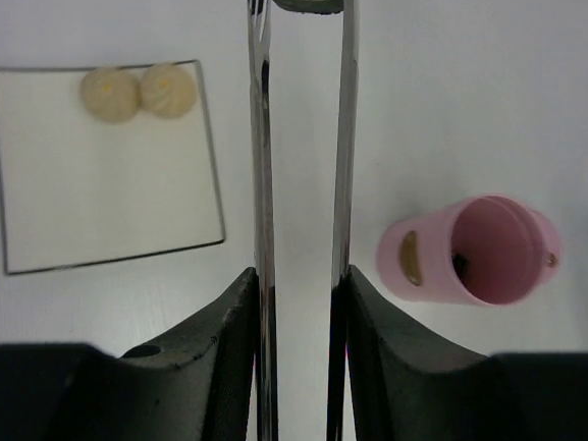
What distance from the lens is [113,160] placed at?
44.4 centimetres

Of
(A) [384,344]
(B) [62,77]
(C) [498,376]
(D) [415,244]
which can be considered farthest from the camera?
(B) [62,77]

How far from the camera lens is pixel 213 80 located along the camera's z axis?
486 mm

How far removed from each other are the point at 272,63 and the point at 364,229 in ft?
0.785

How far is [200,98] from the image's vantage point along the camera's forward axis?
1.563ft

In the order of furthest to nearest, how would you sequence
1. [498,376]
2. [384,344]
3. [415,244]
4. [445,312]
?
1. [445,312]
2. [415,244]
3. [384,344]
4. [498,376]

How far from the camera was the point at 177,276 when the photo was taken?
1.451ft

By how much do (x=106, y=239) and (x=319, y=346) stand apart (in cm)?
26.4

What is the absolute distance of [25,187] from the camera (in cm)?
42.0

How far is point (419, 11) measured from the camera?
1.857 ft

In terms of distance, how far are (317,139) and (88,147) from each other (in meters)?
0.263

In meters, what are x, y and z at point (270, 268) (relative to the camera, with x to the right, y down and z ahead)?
(-0.026, 0.054, 0.452)

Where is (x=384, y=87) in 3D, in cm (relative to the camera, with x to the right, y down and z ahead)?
(12.2, -17.9, 53.4)

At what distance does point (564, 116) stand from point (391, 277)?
0.393 metres

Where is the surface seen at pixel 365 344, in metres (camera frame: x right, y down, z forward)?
(0.017, 0.029, 0.094)

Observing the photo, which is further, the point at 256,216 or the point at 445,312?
the point at 445,312

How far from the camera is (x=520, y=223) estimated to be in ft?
1.247

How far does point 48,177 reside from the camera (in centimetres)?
42.7

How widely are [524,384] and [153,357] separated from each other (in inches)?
2.27

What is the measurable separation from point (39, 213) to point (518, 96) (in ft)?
2.106

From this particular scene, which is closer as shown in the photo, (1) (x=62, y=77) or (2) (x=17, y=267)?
(2) (x=17, y=267)

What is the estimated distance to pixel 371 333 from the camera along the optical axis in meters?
0.087
